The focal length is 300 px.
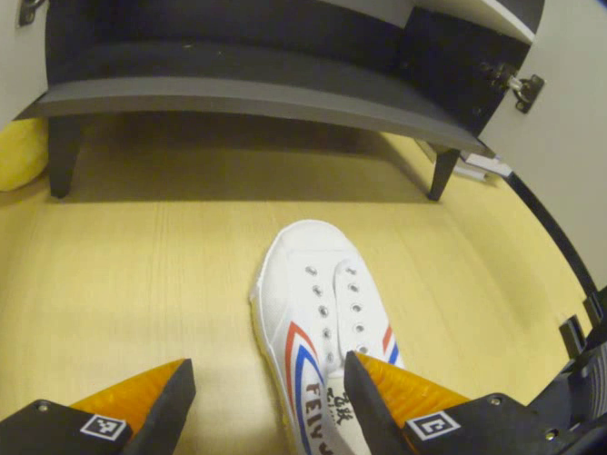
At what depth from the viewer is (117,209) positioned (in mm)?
222

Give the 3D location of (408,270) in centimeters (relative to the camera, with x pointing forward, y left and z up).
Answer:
(28.5, -10.9, -5.0)

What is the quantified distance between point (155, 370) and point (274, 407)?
9.5 cm

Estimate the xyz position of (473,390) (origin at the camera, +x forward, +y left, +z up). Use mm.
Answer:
(206, -174, -178)

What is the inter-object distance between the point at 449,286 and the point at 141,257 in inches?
12.04

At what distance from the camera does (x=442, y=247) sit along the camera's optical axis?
329mm

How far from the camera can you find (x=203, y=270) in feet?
0.710

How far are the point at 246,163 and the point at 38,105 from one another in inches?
9.09

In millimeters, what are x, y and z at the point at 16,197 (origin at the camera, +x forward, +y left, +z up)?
(183, 285, 34)

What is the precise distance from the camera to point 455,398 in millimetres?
87

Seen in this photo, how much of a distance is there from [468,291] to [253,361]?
0.253m

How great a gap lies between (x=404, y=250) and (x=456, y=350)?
0.440ft

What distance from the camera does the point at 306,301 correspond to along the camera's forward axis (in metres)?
0.182

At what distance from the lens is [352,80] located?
0.979 ft

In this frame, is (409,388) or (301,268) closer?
(409,388)

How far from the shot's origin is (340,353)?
162 millimetres

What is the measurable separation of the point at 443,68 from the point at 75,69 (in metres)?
0.466

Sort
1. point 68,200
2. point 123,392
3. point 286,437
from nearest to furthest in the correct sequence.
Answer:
point 123,392 < point 286,437 < point 68,200

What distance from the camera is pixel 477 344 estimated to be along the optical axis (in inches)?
9.65

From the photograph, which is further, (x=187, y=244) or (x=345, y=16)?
(x=345, y=16)

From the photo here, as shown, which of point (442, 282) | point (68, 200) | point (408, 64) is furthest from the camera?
point (408, 64)

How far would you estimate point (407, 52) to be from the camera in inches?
15.69

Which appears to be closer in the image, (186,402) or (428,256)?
(186,402)
